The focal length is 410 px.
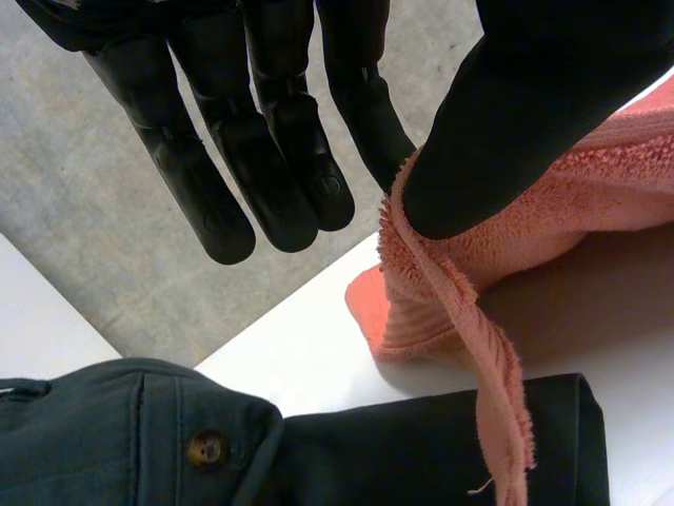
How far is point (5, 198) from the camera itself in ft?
1.841

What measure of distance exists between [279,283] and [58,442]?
0.522m

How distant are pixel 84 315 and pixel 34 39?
0.380m

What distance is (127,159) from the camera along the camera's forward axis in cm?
58.6

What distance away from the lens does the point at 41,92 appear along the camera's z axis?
54.7 cm

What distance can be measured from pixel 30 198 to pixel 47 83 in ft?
0.515

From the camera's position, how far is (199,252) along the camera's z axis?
24.93 inches

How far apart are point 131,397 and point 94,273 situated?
522 millimetres

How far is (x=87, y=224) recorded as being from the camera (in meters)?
0.591

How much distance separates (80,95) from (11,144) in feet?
0.370

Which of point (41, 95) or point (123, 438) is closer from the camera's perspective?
point (123, 438)

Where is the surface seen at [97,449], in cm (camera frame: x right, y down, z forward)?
(-8.7, 7.0, 14.8)

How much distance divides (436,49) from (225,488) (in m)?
0.673

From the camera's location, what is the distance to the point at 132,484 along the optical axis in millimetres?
142

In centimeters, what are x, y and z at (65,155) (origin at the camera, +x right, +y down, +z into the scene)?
(-37.7, -14.0, 56.7)

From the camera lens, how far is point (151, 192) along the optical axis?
1.970 feet

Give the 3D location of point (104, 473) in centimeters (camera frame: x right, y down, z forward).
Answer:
(-8.2, 7.6, 14.3)

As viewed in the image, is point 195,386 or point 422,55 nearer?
point 195,386

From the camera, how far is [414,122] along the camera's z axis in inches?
26.11

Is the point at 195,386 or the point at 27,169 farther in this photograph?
the point at 27,169

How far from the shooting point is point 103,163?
0.580 meters
